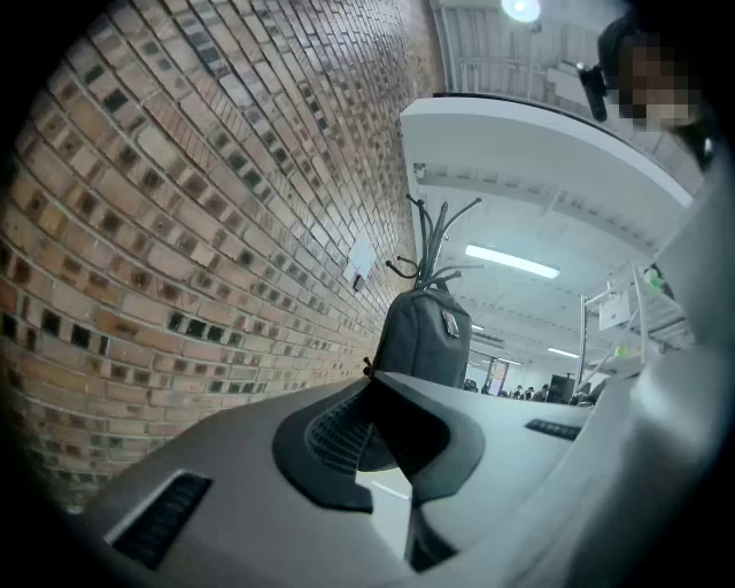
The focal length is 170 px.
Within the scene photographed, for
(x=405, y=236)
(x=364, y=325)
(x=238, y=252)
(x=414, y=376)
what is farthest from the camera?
(x=405, y=236)

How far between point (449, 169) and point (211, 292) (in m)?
2.01

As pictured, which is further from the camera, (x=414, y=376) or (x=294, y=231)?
(x=294, y=231)

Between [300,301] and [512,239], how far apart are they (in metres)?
2.43

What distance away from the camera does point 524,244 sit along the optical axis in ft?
5.58

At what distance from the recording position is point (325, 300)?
2.707 ft

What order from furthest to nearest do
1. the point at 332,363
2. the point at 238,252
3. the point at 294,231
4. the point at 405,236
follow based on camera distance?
the point at 405,236
the point at 332,363
the point at 294,231
the point at 238,252

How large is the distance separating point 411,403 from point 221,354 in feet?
1.97

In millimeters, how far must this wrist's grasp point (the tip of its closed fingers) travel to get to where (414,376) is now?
231

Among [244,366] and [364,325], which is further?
[364,325]

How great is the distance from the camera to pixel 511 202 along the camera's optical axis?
1.35 metres

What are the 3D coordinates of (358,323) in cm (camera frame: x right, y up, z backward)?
(-7.5, -21.9, -123.9)

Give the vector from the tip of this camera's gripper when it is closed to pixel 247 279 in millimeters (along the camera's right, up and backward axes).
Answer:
(-371, 94, -345)

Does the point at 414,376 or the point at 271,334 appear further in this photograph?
the point at 271,334

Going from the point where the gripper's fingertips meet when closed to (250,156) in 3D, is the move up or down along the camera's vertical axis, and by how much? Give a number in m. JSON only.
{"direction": "up", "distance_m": 0.417}

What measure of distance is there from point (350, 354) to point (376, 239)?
86.1cm

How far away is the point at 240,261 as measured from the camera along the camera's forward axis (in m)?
0.42

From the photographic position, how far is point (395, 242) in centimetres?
144.3

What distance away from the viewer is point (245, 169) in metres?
0.34

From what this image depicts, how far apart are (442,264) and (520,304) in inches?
74.57

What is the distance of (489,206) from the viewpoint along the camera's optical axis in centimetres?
153.5

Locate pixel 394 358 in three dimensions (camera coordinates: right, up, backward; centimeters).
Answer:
(4.9, -12.7, -31.9)

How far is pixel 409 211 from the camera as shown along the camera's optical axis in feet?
5.10

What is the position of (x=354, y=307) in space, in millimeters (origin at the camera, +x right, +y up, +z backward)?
(-96, -91, -1110)

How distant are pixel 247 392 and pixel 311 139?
0.95m

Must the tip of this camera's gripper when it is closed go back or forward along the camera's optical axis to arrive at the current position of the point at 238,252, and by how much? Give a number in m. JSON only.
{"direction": "forward", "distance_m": 0.296}

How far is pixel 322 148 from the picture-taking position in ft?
1.71
